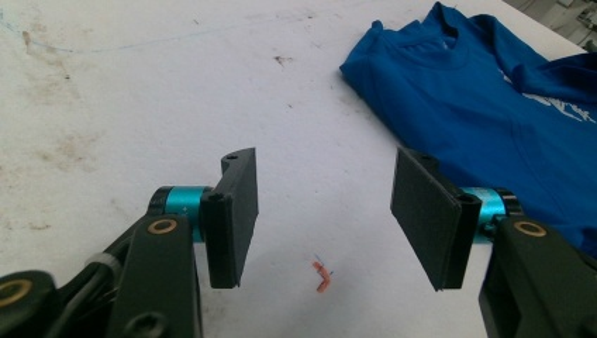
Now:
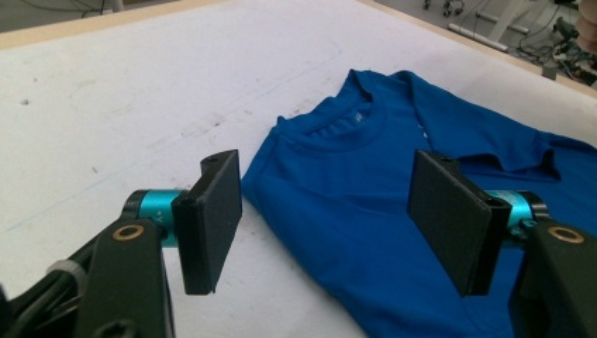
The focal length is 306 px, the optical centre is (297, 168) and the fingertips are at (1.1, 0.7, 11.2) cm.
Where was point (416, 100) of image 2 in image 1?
[497, 46]
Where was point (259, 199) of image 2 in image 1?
[372, 75]
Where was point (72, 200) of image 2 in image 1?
[177, 40]
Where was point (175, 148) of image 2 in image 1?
[272, 25]
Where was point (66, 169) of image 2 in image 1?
[169, 14]
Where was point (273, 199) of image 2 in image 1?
[387, 78]
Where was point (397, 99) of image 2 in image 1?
[477, 42]
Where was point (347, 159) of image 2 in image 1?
[438, 76]
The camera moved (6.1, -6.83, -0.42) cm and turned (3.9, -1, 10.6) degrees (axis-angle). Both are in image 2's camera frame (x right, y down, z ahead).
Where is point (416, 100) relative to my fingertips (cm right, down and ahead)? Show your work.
Same point in image 1: (497, 46)
Lens distortion: small
Without the rotation = (497, 46) rotated by (-3.9, 1, -10.6) degrees = (475, 34)
Parallax in y = 34 - 100 = -66 px
Pixels from centre = 34 - 168 = -134 px
Depth = (focal length * move down - pixels from centre * move ahead) / parallax = (306 * (-6.83) - (-134) * (-0.42)) / (-66) = (-2089.98 - 56.28) / (-66) = -2146.26 / (-66) = 32.5 cm
Right of the camera = (x - centre x) * depth / focal length = (416 - 297) * 32.5 / 306 = 12.6 cm
Down from the camera = (y - centre y) * depth / focal length = (100 - 168) * 32.5 / 306 = -7.2 cm
Offset = (right, down, depth) - fingertips = (12.6, -7.2, 32.5) - (1.1, 0.7, 11.2) = (11.5, -7.9, 21.3) cm
Is that point where the fingertips would close? no
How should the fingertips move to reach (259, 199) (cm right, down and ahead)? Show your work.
Same point in image 1: (372, 75)
Lens distortion: small
Without the rotation = (372, 75) rotated by (-3.9, 1, -10.6) degrees = (360, 84)
Parallax in y = 84 - 199 = -115 px
Pixels from centre = 84 - 168 = -84 px
Depth = (focal length * move down - pixels from centre * move ahead) / parallax = (306 * (-6.83) - (-84) * (-0.42)) / (-115) = (-2089.98 - 35.28) / (-115) = -2125.26 / (-115) = 18.5 cm
Right of the camera = (x - centre x) * depth / focal length = (259 - 297) * 18.5 / 306 = -2.3 cm
Down from the camera = (y - centre y) * depth / focal length = (199 - 168) * 18.5 / 306 = 1.9 cm
Offset = (right, down, depth) - fingertips = (-2.3, 1.9, 18.5) - (1.1, 0.7, 11.2) = (-3.4, 1.2, 7.3) cm
Is that point where the fingertips would close? no
